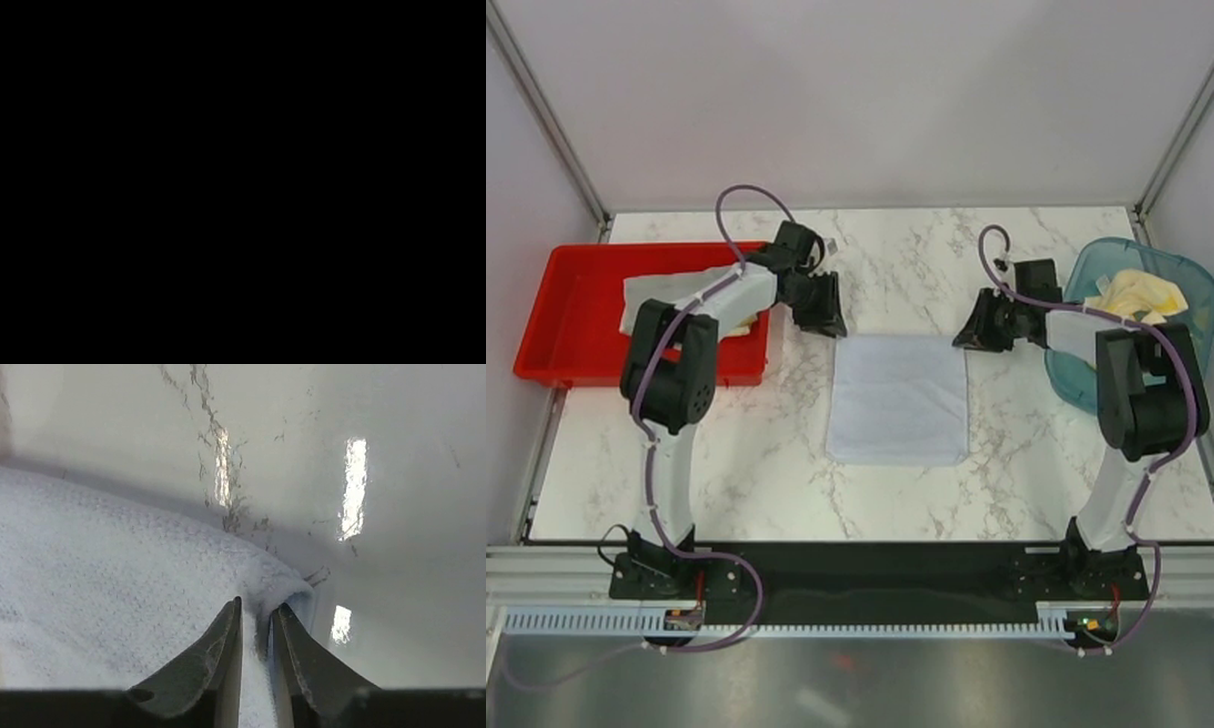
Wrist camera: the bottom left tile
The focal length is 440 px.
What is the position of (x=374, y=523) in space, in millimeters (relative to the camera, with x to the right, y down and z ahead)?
(42, -7, 137)

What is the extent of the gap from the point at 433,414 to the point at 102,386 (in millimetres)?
143

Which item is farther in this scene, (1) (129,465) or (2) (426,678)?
(1) (129,465)

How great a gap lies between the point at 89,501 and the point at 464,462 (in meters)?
0.164

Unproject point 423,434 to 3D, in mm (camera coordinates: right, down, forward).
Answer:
(52, -32, 122)

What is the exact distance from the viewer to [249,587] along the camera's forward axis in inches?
6.36

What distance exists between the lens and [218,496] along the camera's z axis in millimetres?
173

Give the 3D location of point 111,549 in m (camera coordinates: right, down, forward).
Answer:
(-0.063, 0.002, 0.210)

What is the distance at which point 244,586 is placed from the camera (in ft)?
0.536

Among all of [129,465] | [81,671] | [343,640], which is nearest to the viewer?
[343,640]

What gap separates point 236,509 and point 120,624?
99 millimetres

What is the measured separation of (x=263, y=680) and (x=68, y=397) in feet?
0.526

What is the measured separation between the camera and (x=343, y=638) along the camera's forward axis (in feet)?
0.510

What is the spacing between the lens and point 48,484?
0.229 metres

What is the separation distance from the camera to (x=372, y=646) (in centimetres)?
14.9

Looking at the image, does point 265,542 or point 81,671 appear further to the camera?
point 81,671

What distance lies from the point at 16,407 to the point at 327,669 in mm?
231

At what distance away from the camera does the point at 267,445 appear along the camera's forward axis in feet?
0.503

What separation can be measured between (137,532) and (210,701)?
13.7 centimetres

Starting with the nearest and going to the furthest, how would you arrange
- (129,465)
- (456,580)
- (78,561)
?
(456,580), (129,465), (78,561)

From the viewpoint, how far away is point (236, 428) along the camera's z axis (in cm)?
15.9

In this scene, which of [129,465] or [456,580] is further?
[129,465]

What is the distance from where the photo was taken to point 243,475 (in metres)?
0.163
